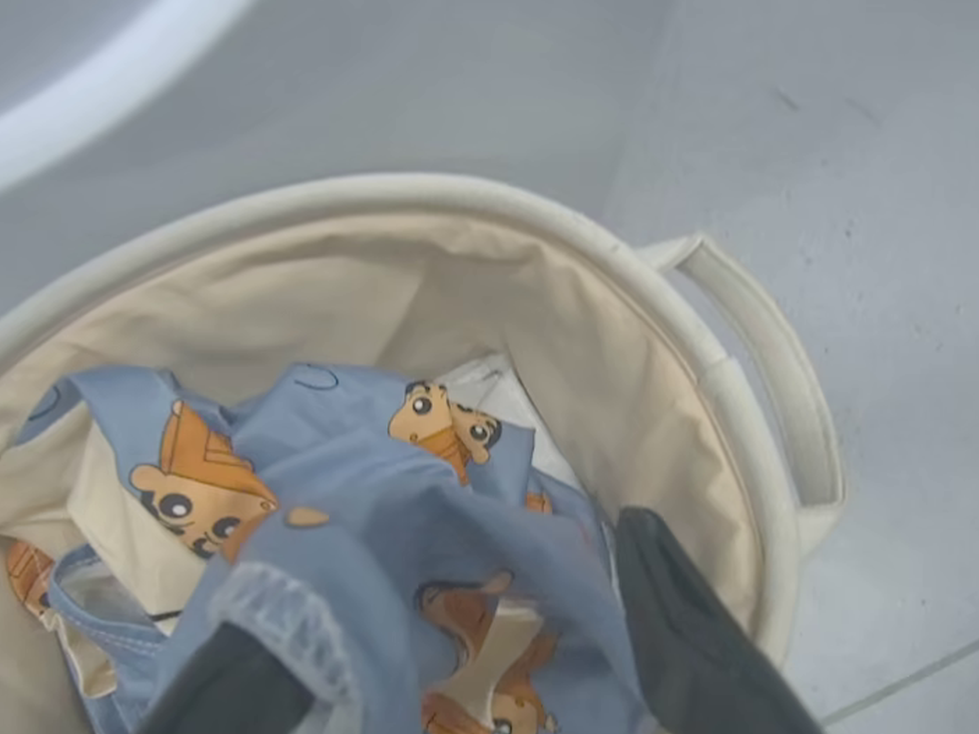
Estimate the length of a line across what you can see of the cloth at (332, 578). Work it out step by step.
Actual span: about 21.8 cm
Edge pixels: (72, 669), (579, 492)
Span in pixels = sqrt((579 - 72)^2 + (669 - 492)^2) = 537 px
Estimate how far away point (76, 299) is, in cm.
25.0
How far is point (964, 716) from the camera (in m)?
0.404
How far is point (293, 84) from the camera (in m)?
0.225
